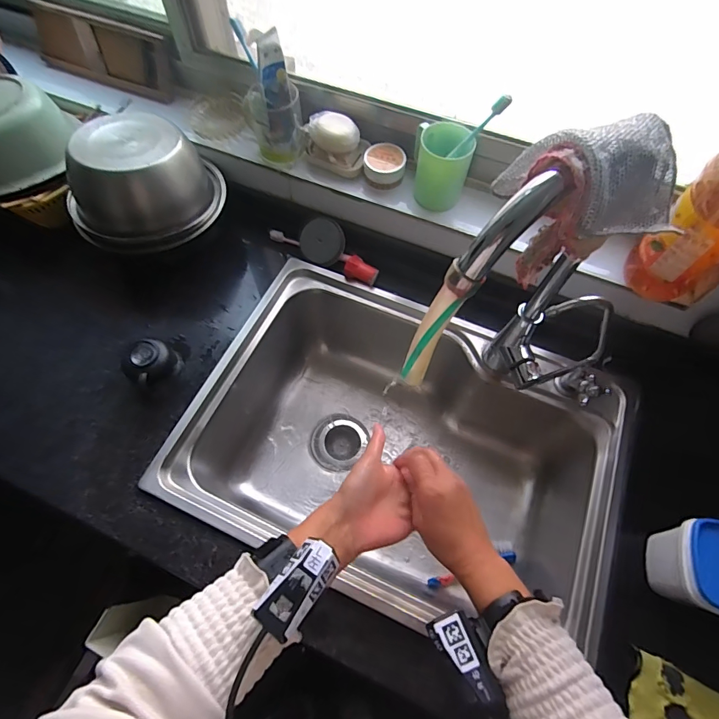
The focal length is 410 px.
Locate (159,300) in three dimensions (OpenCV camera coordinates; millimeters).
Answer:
(-365, -108, 755)

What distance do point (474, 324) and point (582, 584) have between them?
0.397m

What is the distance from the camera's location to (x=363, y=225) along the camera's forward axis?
72.4cm

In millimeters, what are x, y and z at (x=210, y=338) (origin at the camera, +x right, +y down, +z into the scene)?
(-251, -35, 694)

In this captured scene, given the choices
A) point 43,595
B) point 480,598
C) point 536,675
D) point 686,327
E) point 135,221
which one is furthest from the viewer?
point 43,595

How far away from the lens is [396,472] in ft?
1.424

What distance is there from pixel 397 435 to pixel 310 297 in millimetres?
320

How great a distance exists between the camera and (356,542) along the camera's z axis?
37.5cm

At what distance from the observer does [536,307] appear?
0.537 m

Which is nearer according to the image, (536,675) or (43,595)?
(536,675)

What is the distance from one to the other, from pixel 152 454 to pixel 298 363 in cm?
35.4

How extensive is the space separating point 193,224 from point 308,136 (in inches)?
9.40

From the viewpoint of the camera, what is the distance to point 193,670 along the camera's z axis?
11.41 inches

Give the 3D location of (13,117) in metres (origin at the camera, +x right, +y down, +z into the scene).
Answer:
(-0.522, -0.364, 0.623)

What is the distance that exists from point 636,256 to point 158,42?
2.910 ft

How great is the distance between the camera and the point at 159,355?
0.618m

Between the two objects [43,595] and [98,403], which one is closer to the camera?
[98,403]

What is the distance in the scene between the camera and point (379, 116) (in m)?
0.707

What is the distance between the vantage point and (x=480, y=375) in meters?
0.678

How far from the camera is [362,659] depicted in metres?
0.489

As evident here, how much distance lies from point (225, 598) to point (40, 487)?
40.7 centimetres

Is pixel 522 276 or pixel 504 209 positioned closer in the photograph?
pixel 504 209

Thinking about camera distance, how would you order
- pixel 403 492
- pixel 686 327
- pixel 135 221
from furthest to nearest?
pixel 135 221, pixel 686 327, pixel 403 492
